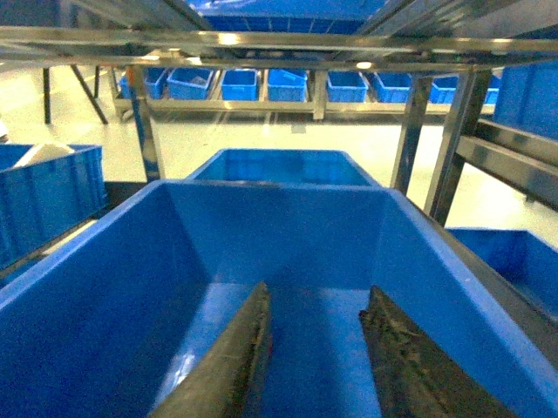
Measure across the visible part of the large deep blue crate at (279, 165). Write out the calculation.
Actual size: about 32.9 cm
Endpoints: (205, 163), (361, 169)
Size in the image = sqrt((361 - 205)^2 + (169 - 163)^2) = 156 px
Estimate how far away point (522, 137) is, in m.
0.657
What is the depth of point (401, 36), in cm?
31.0
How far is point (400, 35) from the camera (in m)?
0.308
